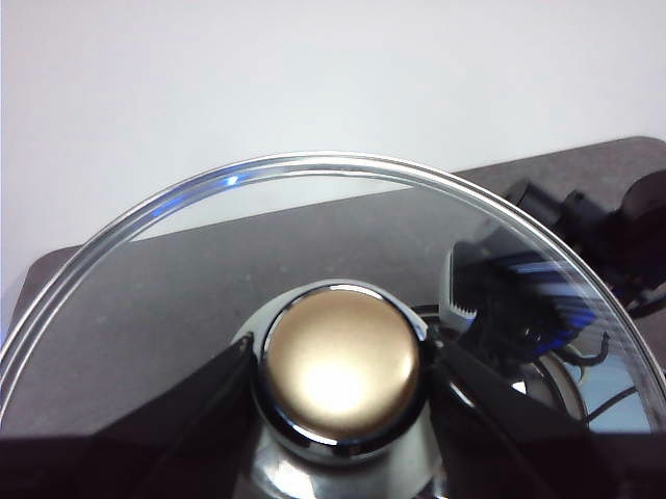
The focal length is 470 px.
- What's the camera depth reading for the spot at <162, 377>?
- 64.5 cm
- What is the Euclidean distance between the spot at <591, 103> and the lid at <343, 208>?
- 61.9 cm
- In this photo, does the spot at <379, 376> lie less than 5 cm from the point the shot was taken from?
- No
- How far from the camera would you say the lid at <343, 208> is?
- 95.1 cm
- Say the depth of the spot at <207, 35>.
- 75.1 cm
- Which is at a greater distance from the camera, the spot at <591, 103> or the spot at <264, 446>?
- The spot at <591, 103>
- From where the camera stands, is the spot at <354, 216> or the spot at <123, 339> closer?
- The spot at <123, 339>
